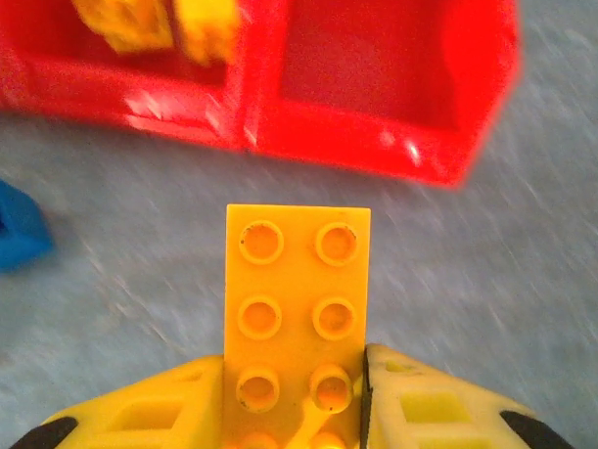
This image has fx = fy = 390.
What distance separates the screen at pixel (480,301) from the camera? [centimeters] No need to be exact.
I don't see a screen.
How far apart are the surface at (92,417) and the surface at (462,267) in real space, point to point? [centimeters] No need to be exact.
They're about 22 cm apart.
Let me check the distance from the surface at (158,157) to the surface at (265,73). [centimeters] No need to be exact.
9 cm
